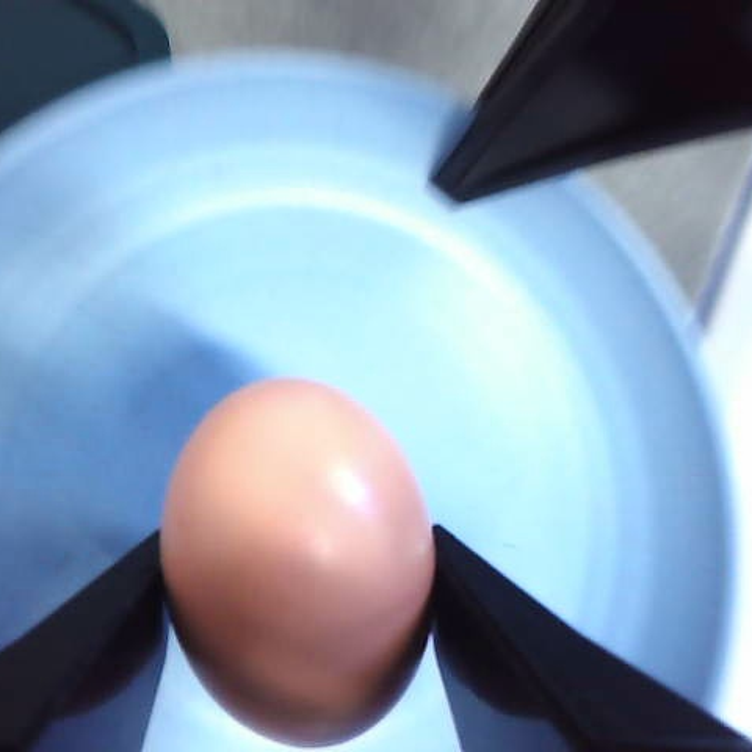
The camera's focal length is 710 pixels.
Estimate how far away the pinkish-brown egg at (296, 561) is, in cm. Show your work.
Real size ≈ 3.8 cm
Edges: (163, 561), (433, 561)
Size in the image = 433 - 163 = 270 px
Distance = focal length * real size / size in the image = 710 * 3.8 / 270 = 10.0 cm
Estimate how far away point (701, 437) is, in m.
0.192
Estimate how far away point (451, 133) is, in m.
0.183
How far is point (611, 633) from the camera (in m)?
0.189
